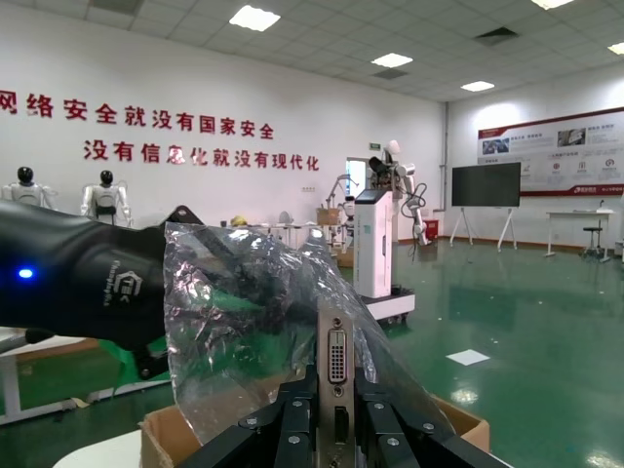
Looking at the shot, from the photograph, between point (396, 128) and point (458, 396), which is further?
point (396, 128)

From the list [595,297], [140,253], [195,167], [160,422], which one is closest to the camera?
[140,253]

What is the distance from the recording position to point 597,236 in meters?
5.791

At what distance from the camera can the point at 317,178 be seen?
6.396 m

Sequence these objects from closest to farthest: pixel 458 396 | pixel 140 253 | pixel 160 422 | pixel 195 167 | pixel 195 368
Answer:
1. pixel 195 368
2. pixel 140 253
3. pixel 160 422
4. pixel 458 396
5. pixel 195 167

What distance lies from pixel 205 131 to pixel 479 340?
440.6 centimetres

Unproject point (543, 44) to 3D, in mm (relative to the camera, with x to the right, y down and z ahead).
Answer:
(3114, -2609, 5123)

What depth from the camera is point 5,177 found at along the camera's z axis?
431.0cm

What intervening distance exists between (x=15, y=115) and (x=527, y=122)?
7.411m

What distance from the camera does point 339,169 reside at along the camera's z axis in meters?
6.593

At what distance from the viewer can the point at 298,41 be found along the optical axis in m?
5.073

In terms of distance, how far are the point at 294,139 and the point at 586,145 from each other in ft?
15.003

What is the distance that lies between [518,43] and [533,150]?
6.555 ft

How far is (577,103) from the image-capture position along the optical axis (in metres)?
5.966

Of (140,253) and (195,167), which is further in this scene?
(195,167)

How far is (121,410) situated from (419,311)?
2.610 meters

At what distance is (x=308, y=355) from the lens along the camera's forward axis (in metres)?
0.180

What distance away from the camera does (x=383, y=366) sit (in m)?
0.165

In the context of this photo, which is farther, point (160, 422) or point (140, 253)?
point (160, 422)

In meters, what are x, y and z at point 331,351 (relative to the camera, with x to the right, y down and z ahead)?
(0.007, 0.042, 0.139)

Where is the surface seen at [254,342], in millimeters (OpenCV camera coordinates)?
(-28, 51, 184)

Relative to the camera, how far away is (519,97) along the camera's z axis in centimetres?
656.5

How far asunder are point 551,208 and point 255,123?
16.330 ft
